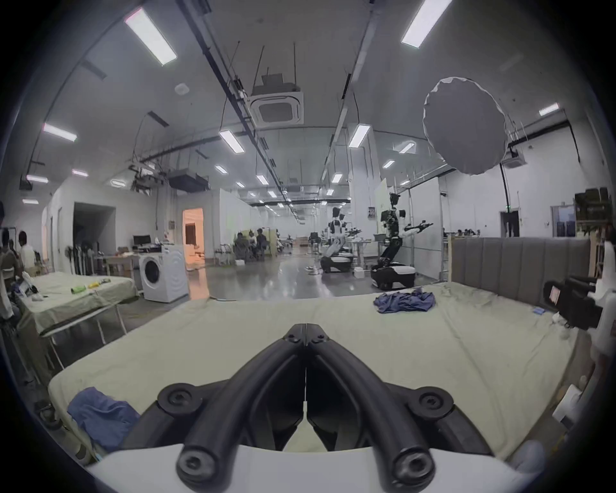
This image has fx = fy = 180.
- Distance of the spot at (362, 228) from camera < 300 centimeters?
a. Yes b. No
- b. No
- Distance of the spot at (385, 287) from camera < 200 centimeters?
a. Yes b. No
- b. No
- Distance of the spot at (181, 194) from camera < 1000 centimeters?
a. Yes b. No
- a. Yes
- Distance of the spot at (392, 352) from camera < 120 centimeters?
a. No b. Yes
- b. Yes
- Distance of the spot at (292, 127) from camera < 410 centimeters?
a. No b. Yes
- a. No
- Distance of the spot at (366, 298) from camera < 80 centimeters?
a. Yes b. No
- b. No
